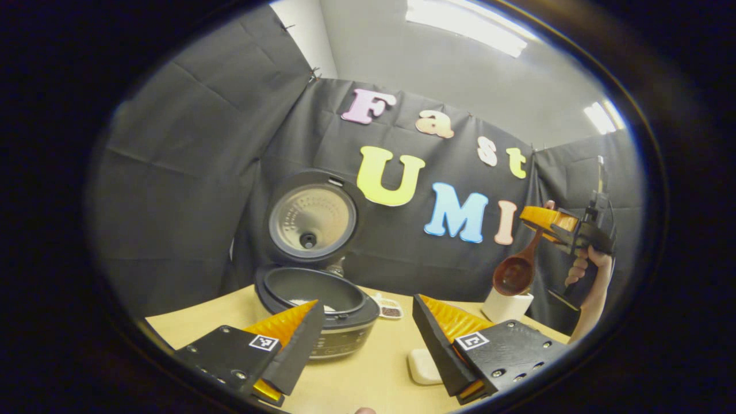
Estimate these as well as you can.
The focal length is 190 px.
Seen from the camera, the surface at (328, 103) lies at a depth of 100.9 centimetres.
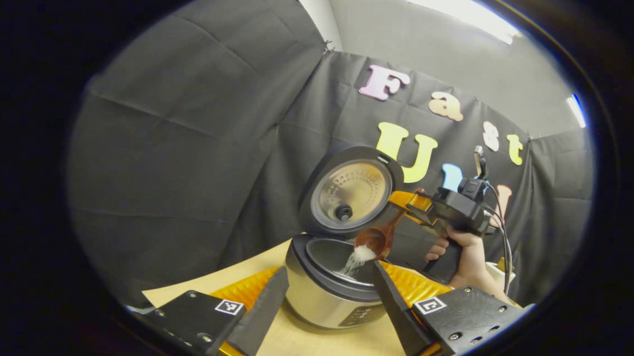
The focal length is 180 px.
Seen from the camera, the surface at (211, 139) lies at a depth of 57.8 centimetres.
